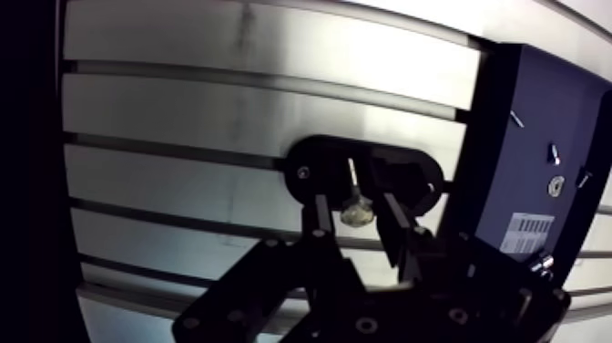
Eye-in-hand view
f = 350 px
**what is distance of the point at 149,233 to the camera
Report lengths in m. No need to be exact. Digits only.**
0.23

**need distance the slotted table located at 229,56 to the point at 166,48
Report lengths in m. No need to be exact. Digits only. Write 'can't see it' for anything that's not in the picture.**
0.04

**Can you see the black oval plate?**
yes

